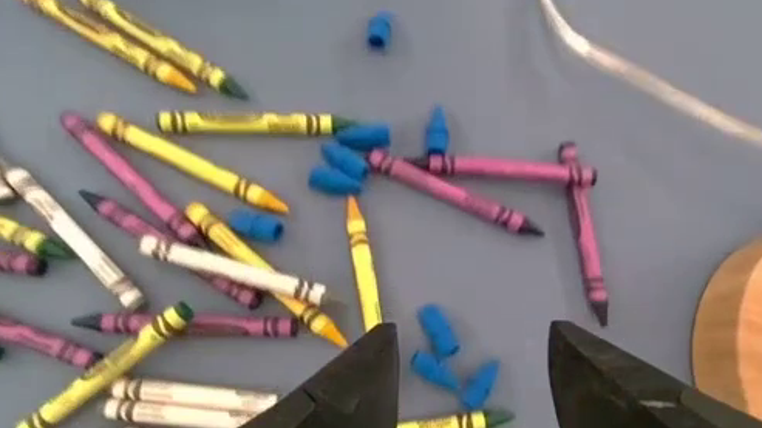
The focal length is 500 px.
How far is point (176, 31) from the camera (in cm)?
24.2
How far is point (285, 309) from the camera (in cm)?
22.2
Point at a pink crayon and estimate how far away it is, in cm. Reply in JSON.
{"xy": [91, 139], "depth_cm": 21.9}
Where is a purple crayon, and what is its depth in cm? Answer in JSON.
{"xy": [393, 167], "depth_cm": 23.5}
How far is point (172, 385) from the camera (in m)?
0.20
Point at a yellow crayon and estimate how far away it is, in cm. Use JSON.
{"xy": [125, 132], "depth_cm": 22.2}
